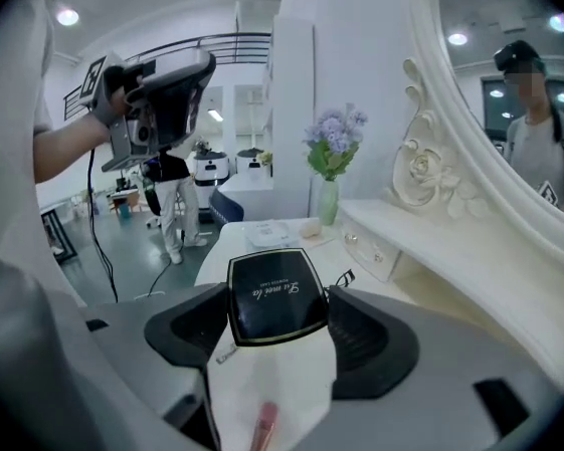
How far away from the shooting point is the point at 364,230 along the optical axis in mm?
254

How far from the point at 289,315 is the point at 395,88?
48.2 centimetres

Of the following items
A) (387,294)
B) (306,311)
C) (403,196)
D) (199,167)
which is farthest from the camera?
(199,167)

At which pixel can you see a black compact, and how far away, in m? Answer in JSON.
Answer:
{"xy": [274, 295], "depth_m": 0.104}

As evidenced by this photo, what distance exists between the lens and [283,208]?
99.9 centimetres

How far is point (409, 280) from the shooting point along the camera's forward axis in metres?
0.217

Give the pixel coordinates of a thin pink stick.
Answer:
(259,434)

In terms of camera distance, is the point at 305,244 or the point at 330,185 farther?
the point at 330,185

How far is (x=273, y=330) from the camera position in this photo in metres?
0.095

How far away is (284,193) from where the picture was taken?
0.950m

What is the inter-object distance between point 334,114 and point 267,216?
0.796 meters

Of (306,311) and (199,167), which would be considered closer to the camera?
(306,311)

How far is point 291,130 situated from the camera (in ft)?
2.536

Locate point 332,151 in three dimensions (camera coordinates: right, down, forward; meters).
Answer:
(0.104, -0.152, 0.281)

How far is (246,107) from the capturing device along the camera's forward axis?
3154mm

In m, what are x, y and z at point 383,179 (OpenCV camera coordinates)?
(0.268, -0.117, 0.343)

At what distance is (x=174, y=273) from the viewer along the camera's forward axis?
117.0cm

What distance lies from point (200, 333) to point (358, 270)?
0.864 feet

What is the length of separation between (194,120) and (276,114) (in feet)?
2.479
